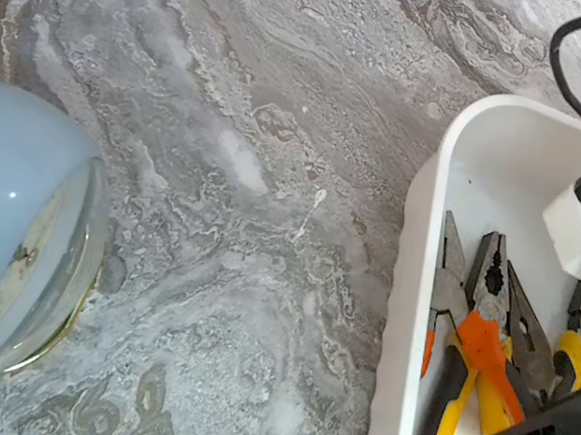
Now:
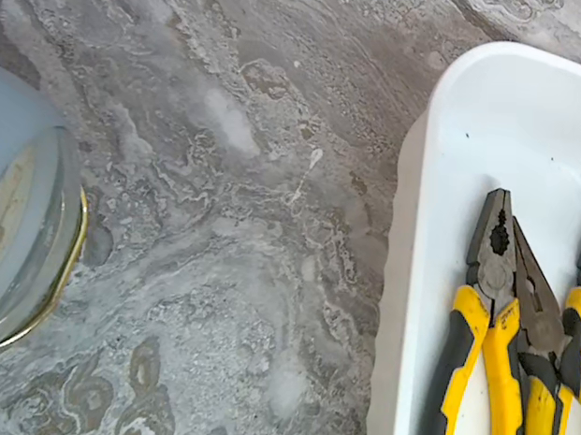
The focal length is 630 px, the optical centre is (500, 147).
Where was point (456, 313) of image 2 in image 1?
[451, 349]
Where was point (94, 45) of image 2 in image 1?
[119, 86]
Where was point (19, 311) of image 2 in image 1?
[41, 333]
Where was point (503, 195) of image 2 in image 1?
[498, 239]
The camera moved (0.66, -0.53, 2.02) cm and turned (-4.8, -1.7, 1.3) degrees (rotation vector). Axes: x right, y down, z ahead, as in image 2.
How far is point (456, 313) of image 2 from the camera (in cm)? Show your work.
In image 1: (451, 349)
Lens distortion: small, but non-square pixels can throw off triangulation
Estimated depth ≈ 29.9 cm
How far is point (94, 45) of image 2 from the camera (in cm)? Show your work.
In image 1: (119, 86)
Lens distortion: small
With the camera's turn undone = (119, 86) rotated by (4.8, 1.7, -1.3) degrees = (138, 42)
Disparity in x = 138 - 94 = 44 px
Pixels from centre = 138 - 500 = -362 px
Depth = (focal length * move right - pixels from centre * move ahead) / disparity = (630 * 0.66 - (-362) * 2.02) / 44 = (415.8 - (-731.24)) / 44 = 1147.04 / 44 = 26.1 cm
